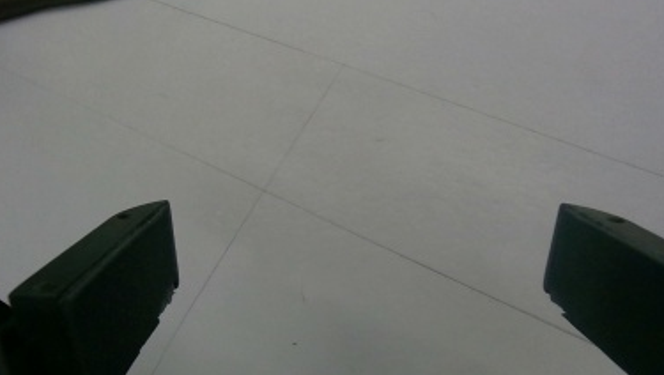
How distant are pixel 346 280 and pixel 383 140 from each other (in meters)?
0.079

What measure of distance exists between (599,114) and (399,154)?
111 millimetres

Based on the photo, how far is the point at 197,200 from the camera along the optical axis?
0.667 ft

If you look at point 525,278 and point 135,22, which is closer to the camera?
point 525,278

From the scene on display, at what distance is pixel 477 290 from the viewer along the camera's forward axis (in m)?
0.176

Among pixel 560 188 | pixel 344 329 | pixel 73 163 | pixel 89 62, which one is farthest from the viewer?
pixel 89 62

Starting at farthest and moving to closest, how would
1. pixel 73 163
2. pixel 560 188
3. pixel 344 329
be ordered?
pixel 73 163, pixel 560 188, pixel 344 329

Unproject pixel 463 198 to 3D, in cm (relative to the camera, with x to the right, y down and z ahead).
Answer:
(6.6, 0.6, 19.6)

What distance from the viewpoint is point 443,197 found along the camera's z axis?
0.644 ft

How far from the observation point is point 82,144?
223 mm

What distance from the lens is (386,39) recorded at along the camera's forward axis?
24.2 cm

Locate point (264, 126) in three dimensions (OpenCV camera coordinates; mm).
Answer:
(-39, -35, 221)

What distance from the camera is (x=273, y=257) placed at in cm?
18.8

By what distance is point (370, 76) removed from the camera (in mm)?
231

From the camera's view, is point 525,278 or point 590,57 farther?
point 590,57

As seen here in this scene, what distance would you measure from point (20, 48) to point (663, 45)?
40.7cm

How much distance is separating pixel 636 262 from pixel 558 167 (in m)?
0.144

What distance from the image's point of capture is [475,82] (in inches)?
8.85

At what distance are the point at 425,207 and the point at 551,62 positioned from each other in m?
0.121

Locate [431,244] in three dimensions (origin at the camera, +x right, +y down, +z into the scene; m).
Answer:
(0.048, 0.028, 0.186)

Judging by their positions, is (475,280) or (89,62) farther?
(89,62)

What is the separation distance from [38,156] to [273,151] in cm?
14.1

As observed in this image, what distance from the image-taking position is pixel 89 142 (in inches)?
8.79
